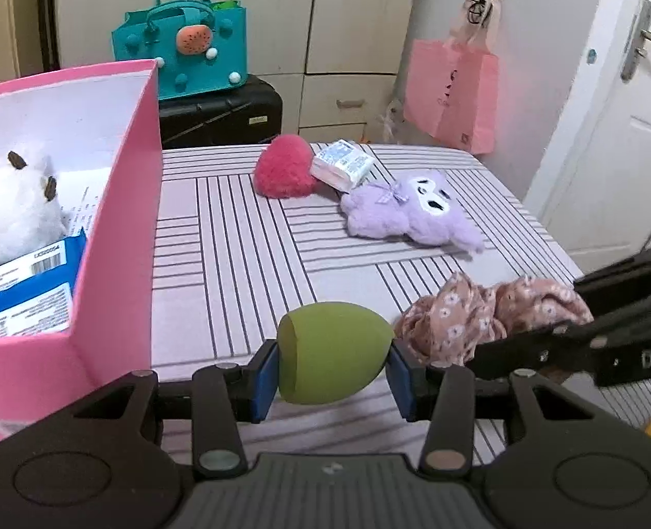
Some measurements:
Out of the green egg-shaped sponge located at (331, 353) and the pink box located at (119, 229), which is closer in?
The green egg-shaped sponge.
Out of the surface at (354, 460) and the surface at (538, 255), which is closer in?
The surface at (354, 460).
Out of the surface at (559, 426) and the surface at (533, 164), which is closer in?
The surface at (559, 426).
